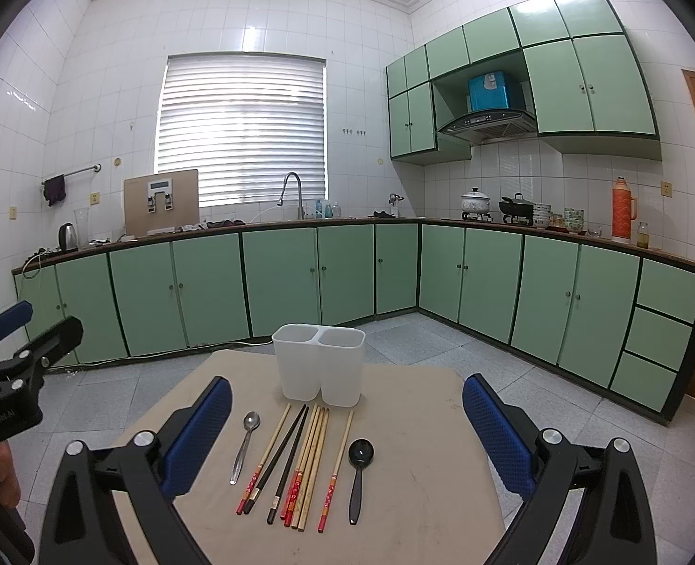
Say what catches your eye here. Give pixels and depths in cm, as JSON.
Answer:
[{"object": "black spoon", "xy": [359, 464], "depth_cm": 32.6}, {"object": "small beige table", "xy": [417, 468], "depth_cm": 31.7}, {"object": "white two-compartment holder", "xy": [319, 365], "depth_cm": 45.3}, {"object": "metal spoon", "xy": [244, 444], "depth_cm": 36.0}]

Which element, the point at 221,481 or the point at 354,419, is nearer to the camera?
the point at 221,481

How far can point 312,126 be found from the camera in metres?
2.223

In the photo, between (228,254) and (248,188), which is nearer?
(228,254)

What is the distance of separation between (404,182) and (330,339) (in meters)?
2.569

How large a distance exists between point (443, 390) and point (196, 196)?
5.989ft

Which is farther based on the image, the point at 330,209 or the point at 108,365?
the point at 330,209

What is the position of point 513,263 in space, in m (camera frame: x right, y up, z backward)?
(0.979, 0.122, -1.496)

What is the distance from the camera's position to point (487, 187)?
2.149 m

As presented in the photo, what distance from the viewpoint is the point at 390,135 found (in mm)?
2528

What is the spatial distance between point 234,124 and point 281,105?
1.421ft

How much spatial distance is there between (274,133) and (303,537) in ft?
8.095

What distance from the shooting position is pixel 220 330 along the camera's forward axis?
5.517ft

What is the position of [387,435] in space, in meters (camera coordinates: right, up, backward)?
(0.061, -0.230, -0.386)

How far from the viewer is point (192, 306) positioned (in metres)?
1.572

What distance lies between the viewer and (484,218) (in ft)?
6.442

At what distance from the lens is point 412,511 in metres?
0.249

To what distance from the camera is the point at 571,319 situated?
1170 millimetres
